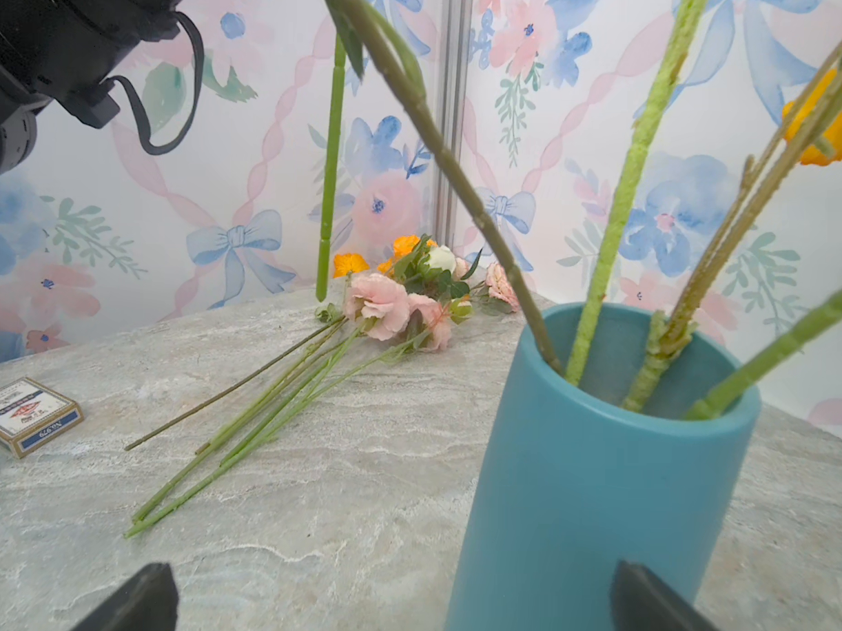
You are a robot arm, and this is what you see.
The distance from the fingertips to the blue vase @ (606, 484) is 0.074 metres.
